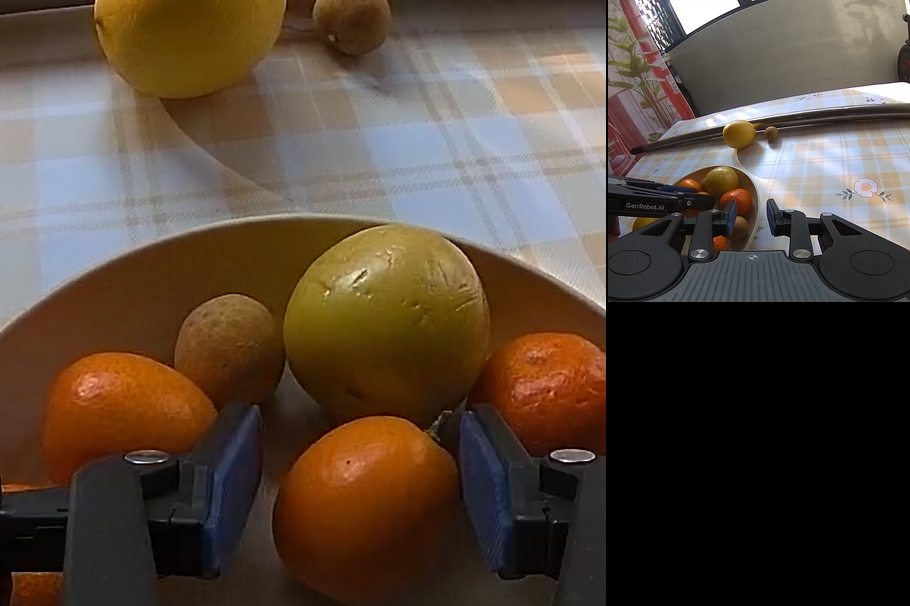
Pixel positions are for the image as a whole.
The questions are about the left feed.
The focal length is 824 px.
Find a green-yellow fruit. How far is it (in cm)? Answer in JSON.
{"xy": [388, 326], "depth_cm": 17.2}
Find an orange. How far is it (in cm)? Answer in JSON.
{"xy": [367, 512], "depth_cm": 13.0}
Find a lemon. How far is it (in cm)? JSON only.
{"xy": [191, 24], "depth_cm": 23.3}
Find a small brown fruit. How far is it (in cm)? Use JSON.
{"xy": [352, 18], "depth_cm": 27.9}
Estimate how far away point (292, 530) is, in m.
0.135
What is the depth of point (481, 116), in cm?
28.5
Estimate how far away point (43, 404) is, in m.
0.174
